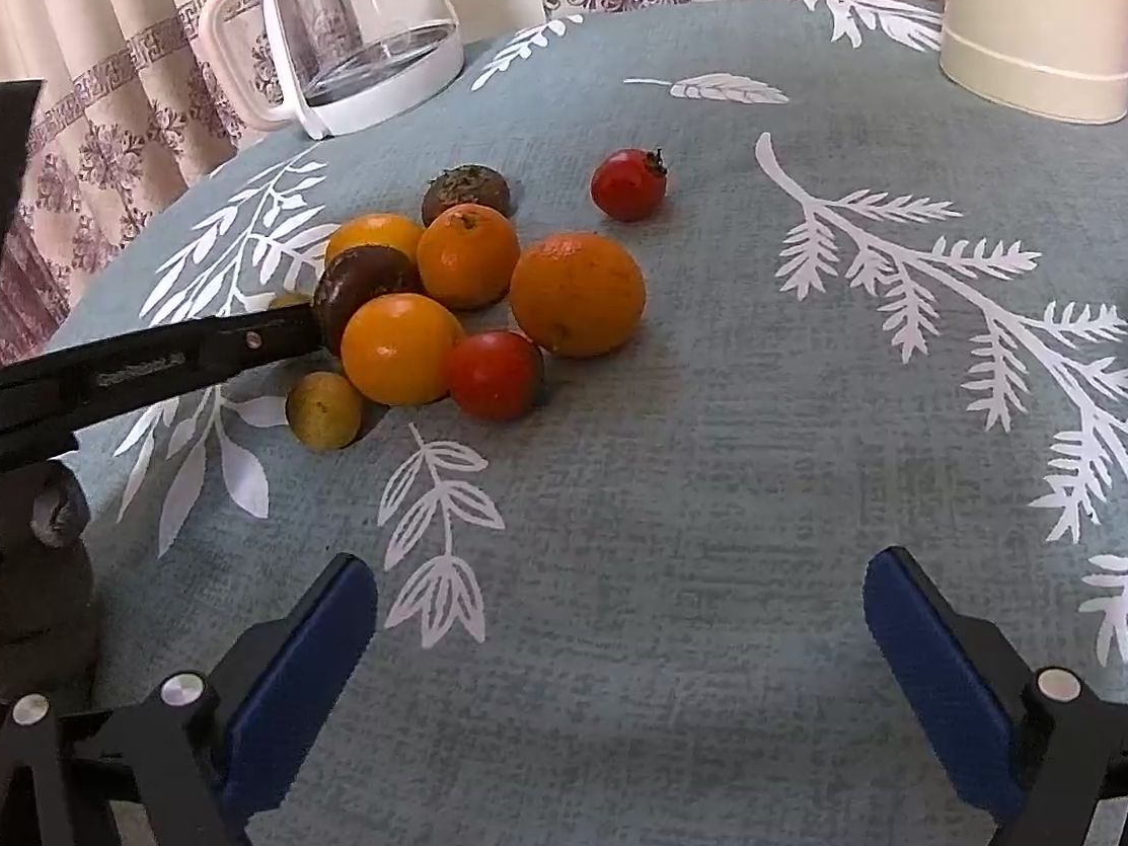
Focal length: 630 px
1. Filling the blank in 'the dark brown fruit at <358, 276> is to the ___ of the red tomato at <627, 184>', which word makes it true, right or left?
left
2. Facing the camera, which way do I nudge the dark brown fruit at <358, 276> so it gets nearer the red tomato at <627, 184>, my right or left?
left
